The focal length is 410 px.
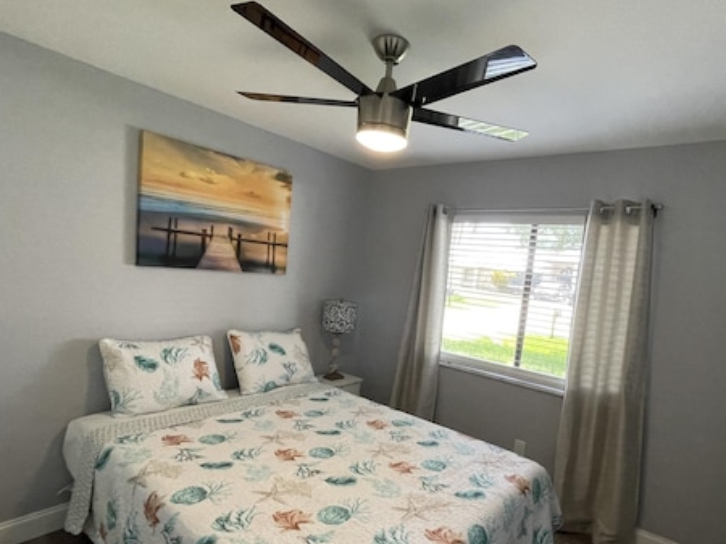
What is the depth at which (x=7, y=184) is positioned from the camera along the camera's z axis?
6.82ft

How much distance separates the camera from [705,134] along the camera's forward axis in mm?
1973

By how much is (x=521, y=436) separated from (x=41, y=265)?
2848 mm

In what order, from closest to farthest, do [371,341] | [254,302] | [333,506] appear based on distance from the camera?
[333,506], [254,302], [371,341]

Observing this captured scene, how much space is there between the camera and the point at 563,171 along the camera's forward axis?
2569 mm

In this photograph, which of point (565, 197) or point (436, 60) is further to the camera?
point (565, 197)

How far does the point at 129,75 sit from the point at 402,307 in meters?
2.22

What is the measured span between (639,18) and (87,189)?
246cm

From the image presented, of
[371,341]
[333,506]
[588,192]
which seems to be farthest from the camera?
[371,341]

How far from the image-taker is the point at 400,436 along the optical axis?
2043 mm

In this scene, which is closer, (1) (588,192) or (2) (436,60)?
(2) (436,60)

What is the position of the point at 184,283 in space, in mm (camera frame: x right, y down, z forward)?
(-1040, 88, 2644)

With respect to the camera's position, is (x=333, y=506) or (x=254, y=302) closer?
(x=333, y=506)

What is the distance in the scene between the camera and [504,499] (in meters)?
1.49

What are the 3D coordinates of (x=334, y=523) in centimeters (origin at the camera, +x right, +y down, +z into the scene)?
(-9, 85, 134)

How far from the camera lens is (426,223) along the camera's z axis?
3.18m

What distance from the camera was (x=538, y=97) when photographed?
1.87 meters

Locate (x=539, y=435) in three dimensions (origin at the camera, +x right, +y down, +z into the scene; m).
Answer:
(1.18, 1.08, 2.51)

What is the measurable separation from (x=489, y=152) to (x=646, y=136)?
925 millimetres

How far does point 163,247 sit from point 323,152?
1.38m

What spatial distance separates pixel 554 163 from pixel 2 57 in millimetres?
2818

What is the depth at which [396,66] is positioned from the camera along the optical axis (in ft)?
5.80

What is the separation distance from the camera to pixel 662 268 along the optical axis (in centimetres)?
213
